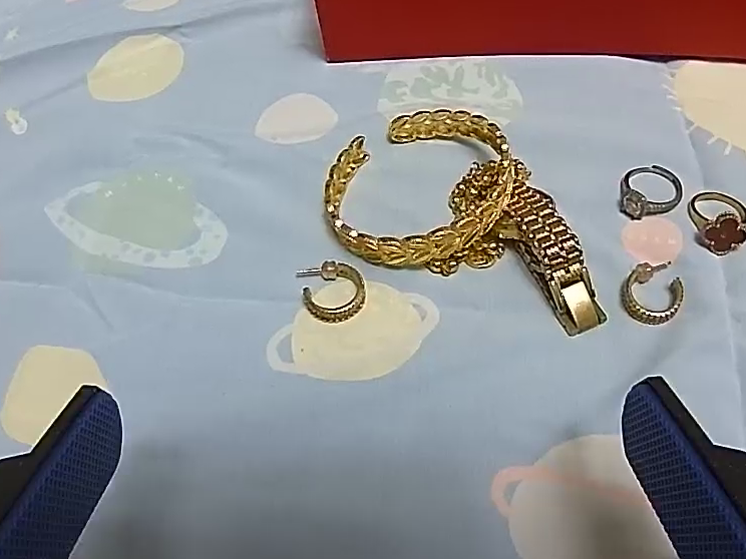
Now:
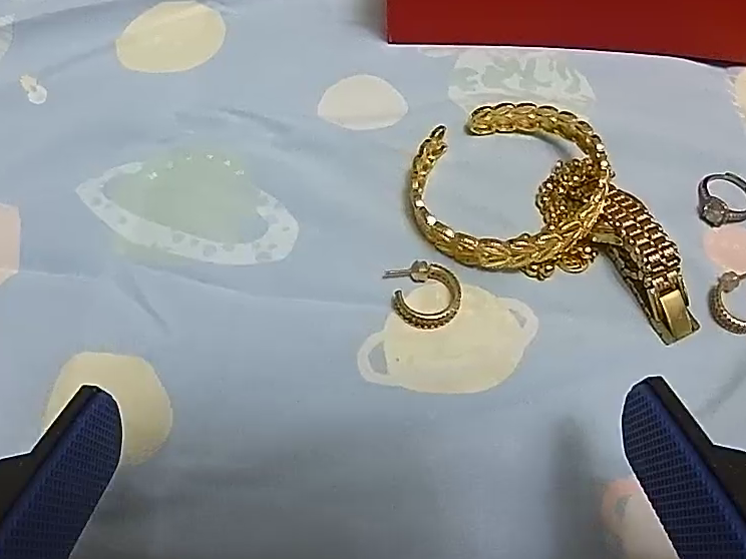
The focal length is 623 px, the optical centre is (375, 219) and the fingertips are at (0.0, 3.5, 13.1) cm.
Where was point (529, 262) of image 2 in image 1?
[430, 259]
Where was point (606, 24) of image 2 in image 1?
[548, 29]
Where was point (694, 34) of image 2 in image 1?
[641, 32]
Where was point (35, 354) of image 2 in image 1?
[1, 352]
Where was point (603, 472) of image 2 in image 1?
[494, 458]
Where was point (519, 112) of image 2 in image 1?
[436, 119]
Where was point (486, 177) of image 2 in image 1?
[408, 181]
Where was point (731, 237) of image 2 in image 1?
[652, 230]
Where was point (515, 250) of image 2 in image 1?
[414, 248]
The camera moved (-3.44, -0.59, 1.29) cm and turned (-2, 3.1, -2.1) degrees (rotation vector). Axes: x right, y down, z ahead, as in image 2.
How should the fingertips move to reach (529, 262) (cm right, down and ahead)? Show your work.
In image 1: (430, 259)
Lens distortion: small
Without the rotation = (430, 259) rotated by (2, -3.1, 2.1) degrees = (395, 238)
Shift in x = 395 − 529 = -134 px
Pixels from centre = 395 − 375 = 20 px
Depth = (focal length × move right − pixels from centre × move ahead) / shift = (623 × (-3.44) − 20 × 1.29) / (-134) = (-2143.12 − 25.8) / (-134) = -2168.92 / (-134) = 16.2 cm
Right of the camera = (x − centre x) × depth / focal length = (529 − 375) × 16.2 / 623 = 4.0 cm
Down from the camera = (y − centre y) × depth / focal length = (262 − 219) × 16.2 / 623 = 1.1 cm
From the fingertips = (right, down, depth) − fingertips = (4.0, 1.1, 16.2) − (0.0, 3.5, 13.1) = (4.0, -2.4, 3.1) cm
If I closed now, would that point be between the fingertips? no
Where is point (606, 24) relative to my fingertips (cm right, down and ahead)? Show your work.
In image 1: (548, 29)
Lens distortion: too large to triangulate
Depth ≈ 21.0 cm
Right of the camera ≈ 8.5 cm
Down from the camera ≈ -7.2 cm
From the fingertips = (right, down, depth) − fingertips = (8.5, -7.2, 21.0) − (0.0, 3.5, 13.1) = (8.5, -10.7, 7.9) cm
If I closed now, would that point be between the fingertips? no
